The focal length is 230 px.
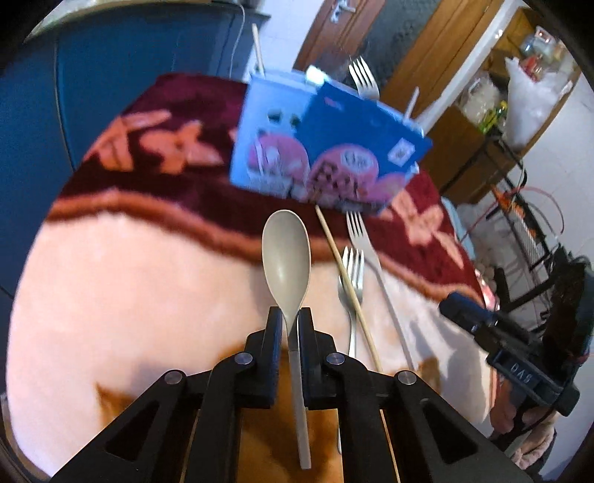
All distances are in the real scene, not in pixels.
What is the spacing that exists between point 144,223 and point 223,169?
108 millimetres

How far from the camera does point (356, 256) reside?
0.21 m

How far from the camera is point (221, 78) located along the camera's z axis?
13.62 inches

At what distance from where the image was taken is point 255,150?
0.582 feet

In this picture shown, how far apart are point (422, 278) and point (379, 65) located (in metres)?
1.37

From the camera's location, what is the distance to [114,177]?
6.38 inches

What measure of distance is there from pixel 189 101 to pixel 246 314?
316 mm

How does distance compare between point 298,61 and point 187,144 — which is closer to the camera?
point 187,144

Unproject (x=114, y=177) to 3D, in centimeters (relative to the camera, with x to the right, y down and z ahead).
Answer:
(-17.0, -7.4, 16.3)

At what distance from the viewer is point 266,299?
0.530 ft

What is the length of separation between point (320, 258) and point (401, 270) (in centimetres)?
9.8

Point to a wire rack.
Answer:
(520, 223)

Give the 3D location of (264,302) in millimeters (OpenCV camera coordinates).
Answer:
(-20, 35, 160)

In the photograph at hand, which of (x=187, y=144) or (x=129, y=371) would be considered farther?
(x=187, y=144)

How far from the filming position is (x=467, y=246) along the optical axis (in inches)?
17.96

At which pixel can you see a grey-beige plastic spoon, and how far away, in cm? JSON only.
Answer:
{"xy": [287, 256], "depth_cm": 13.7}

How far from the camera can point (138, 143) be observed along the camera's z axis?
19.7 cm

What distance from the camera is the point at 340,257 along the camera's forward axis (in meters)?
0.20

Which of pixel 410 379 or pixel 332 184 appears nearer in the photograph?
pixel 410 379
